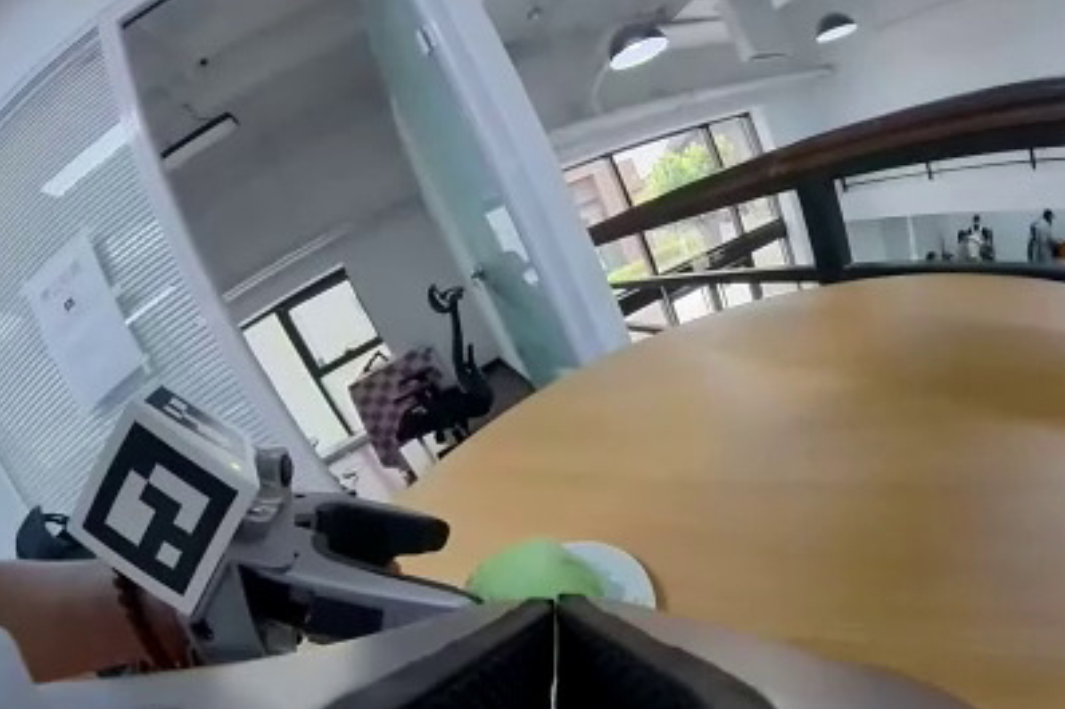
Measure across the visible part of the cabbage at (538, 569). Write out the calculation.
Real size: about 7.7 cm
Edge pixels: (471, 574), (589, 567)
Size in pixels = sqrt((589 - 471)^2 + (574 - 567)^2) = 118 px
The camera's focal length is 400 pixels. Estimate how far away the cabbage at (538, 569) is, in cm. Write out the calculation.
Distance = focal length * real size / size in pixels = 400 * 7.7 / 118 = 26.1 cm
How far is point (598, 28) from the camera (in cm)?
334.0
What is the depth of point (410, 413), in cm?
241.3
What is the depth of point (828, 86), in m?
4.162
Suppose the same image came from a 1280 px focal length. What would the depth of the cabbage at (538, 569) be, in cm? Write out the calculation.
Distance = focal length * real size / size in pixels = 1280 * 7.7 / 118 = 83.5 cm
